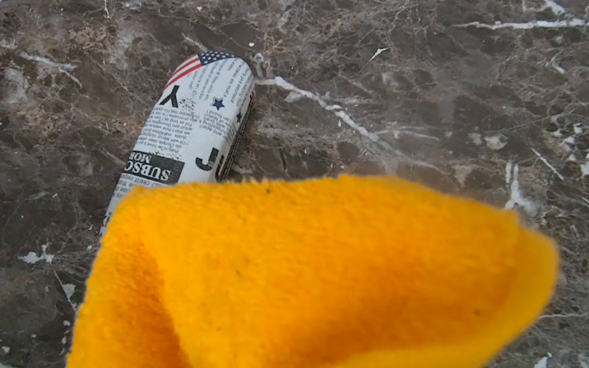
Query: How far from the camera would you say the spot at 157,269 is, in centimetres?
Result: 8.1 cm or so.
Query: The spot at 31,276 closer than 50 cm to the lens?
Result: Yes
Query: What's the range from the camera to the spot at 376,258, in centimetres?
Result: Somewhere near 7.0 cm.
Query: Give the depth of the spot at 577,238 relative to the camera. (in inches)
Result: 9.8 in, roughly.
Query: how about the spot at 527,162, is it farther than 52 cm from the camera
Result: No
